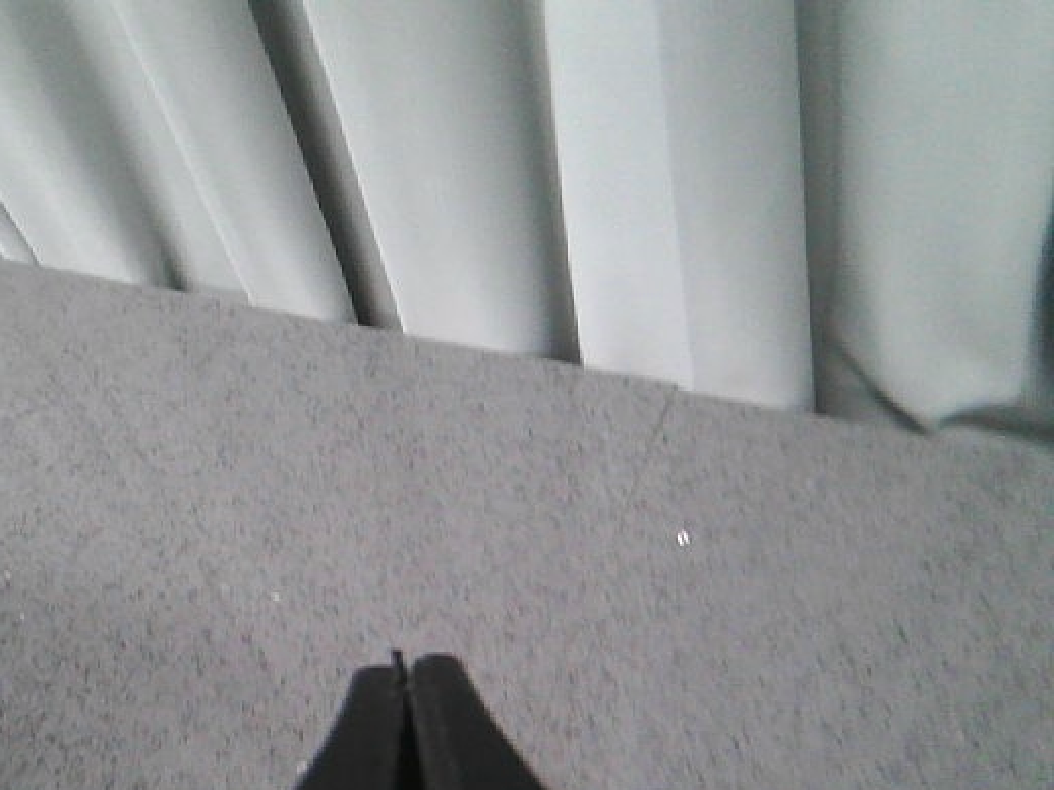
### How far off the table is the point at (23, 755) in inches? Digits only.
0.0

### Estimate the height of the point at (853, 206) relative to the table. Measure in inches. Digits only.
3.8

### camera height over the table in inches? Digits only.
16.3

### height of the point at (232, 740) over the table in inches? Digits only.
0.0

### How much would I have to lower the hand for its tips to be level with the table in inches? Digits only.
12.1

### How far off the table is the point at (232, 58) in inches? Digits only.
6.9

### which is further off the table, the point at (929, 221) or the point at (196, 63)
point at (196, 63)

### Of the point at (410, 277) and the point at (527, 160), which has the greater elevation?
point at (527, 160)

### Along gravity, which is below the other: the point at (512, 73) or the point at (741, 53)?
point at (512, 73)

